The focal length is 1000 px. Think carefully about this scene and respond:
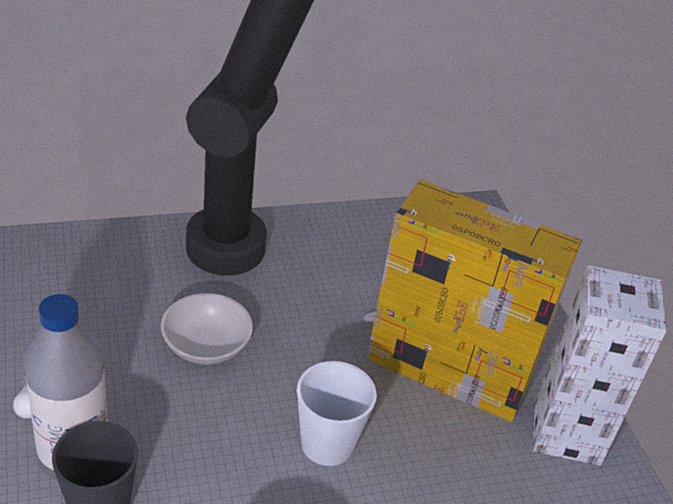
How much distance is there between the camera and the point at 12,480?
0.896 meters

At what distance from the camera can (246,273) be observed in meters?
1.127

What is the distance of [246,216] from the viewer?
1097mm

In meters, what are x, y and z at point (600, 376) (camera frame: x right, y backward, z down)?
(0.238, -0.902, 0.113)

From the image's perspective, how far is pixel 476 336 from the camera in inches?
37.82

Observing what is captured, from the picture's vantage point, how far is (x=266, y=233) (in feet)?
3.715

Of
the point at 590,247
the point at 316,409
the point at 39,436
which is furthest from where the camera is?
the point at 590,247

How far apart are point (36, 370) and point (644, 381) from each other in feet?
5.902

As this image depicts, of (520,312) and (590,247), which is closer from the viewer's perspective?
(520,312)

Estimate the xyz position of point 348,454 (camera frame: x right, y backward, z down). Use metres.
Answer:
(0.012, -0.943, 0.191)

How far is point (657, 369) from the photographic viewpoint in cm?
235.4

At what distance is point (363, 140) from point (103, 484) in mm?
2098

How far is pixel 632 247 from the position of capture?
2678 mm

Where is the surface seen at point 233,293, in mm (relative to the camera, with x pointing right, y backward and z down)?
(-113, -1101, 46)

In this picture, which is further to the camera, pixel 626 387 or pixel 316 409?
pixel 316 409

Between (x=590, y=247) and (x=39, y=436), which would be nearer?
(x=39, y=436)

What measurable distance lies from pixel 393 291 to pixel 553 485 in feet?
0.793

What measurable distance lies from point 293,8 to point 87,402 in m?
0.389

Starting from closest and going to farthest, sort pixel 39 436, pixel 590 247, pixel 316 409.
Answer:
pixel 39 436, pixel 316 409, pixel 590 247

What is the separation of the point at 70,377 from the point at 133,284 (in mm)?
290

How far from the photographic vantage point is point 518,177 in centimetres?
285.2

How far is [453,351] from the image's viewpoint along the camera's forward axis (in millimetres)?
987

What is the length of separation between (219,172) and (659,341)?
1.535ft
